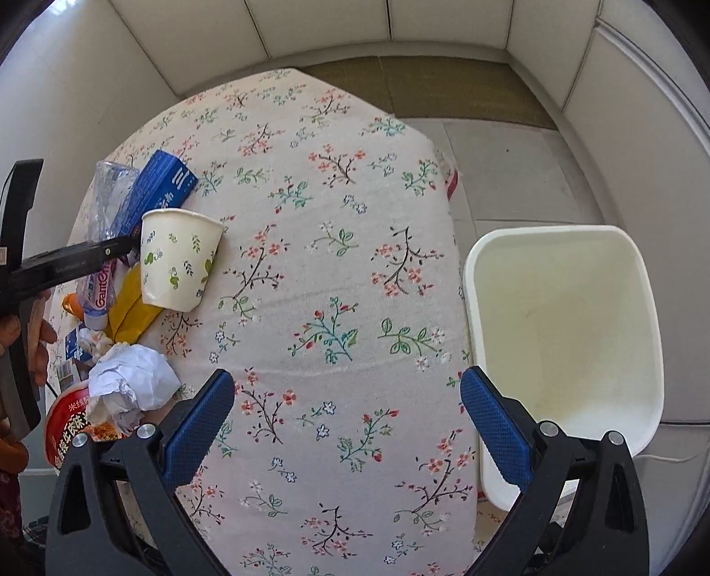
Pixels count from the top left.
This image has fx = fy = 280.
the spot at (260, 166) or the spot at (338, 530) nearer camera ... The spot at (338, 530).
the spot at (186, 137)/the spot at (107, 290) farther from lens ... The spot at (186, 137).
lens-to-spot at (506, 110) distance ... 0.572 meters.
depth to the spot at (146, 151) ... 0.298 meters.
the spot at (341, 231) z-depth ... 0.216 meters.
